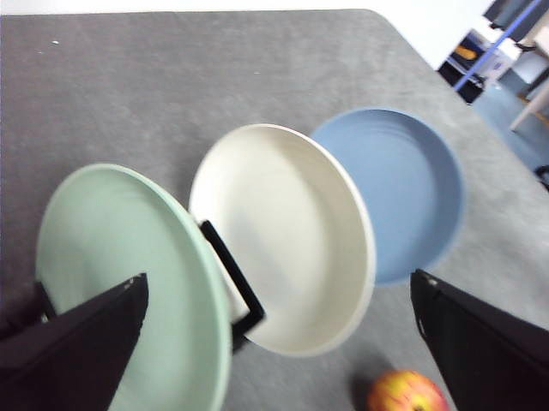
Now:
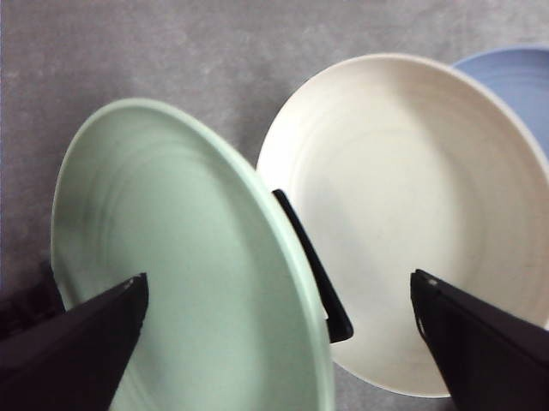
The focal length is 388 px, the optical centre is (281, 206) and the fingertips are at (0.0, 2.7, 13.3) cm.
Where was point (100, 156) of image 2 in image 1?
[76, 205]
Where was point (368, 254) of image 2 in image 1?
[274, 260]
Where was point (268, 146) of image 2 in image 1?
[197, 189]
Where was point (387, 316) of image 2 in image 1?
[291, 304]
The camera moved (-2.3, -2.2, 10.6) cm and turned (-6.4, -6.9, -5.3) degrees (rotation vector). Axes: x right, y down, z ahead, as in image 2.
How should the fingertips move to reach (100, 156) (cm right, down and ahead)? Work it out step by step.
In image 1: (76, 205)
Lens distortion: small
Corrected for the turn = (76, 205) rotated by (6.4, 6.9, 5.3) degrees = (134, 147)
Parallax in x = 134 - 100 = 34 px
Pixels from centre = 134 - 281 = -147 px
Depth = (focal length * move right - pixels from centre * move ahead) / parallax = (388 * (-2.3) - (-147) * 10.6) / 34 = (-892.4 - (-1558.2)) / 34 = 665.8 / 34 = 19.6 cm
Right of the camera = (x - centre x) * depth / focal length = (100 - 281) * 19.6 / 388 = -9.1 cm
Down from the camera = (y - centre y) * depth / focal length = (156 - 206) * 19.6 / 388 = -2.5 cm
Offset = (right, down, depth) - fingertips = (-9.1, -2.5, 19.6) - (0.0, 2.7, 13.3) = (-9.1, -5.2, 6.3) cm
If I closed now, would that point be between the fingertips? no
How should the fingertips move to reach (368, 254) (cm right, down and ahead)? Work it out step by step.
In image 1: (274, 260)
Lens distortion: small
Corrected for the turn = (274, 260) rotated by (6.4, 6.9, 5.3) degrees = (318, 218)
Parallax in x = 318 - 368 = -50 px
Pixels from centre = 318 - 281 = 37 px
Depth = (focal length * move right - pixels from centre * move ahead) / parallax = (388 * (-2.3) - 37 * 10.6) / (-50) = (-892.4 - 392.2) / (-50) = -1284.6 / (-50) = 25.7 cm
Right of the camera = (x - centre x) * depth / focal length = (368 - 281) * 25.7 / 388 = 5.8 cm
Down from the camera = (y - centre y) * depth / focal length = (254 - 206) * 25.7 / 388 = 3.2 cm
Offset = (right, down, depth) - fingertips = (5.8, 3.2, 25.7) - (0.0, 2.7, 13.3) = (5.8, 0.5, 12.4) cm
If I closed now, would that point be between the fingertips? no
